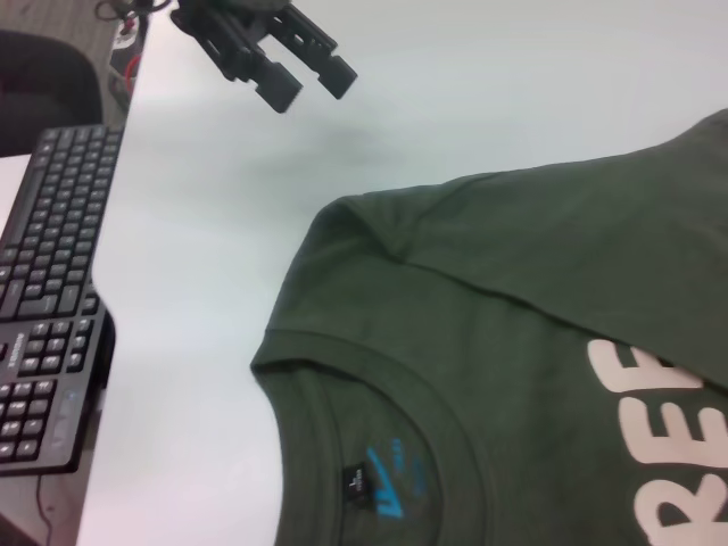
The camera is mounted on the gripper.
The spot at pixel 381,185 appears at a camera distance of 45.9 cm.
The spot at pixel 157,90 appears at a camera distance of 54.0 cm.
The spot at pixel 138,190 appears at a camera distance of 47.0 cm.
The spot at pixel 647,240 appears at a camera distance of 40.9 cm.
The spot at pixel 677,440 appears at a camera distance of 32.9 cm.
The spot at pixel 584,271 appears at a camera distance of 39.8 cm.
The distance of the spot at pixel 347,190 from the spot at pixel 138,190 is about 14.3 cm.
